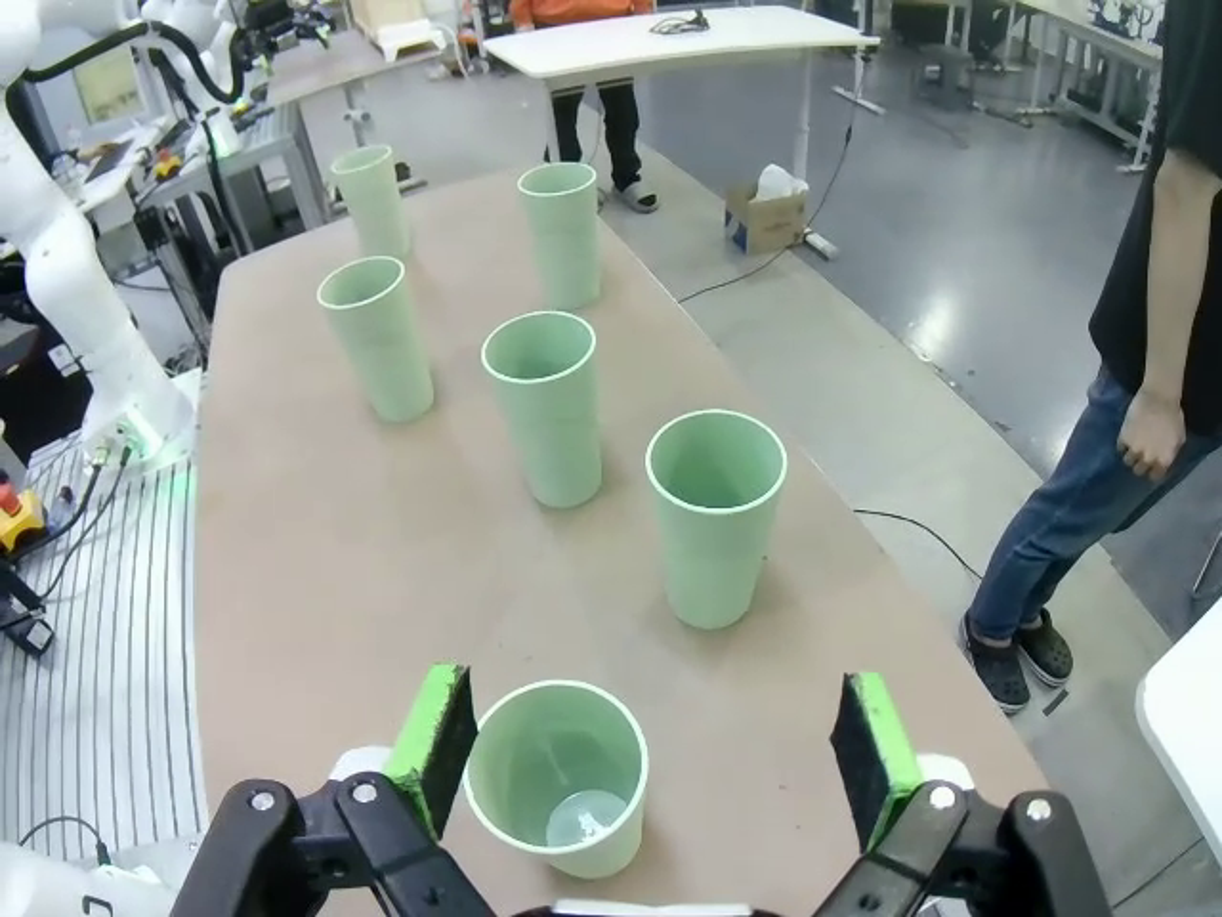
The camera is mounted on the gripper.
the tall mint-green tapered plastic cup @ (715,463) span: 157 mm
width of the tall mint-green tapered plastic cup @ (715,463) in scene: 73 mm
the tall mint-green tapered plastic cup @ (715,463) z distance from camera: 491 mm
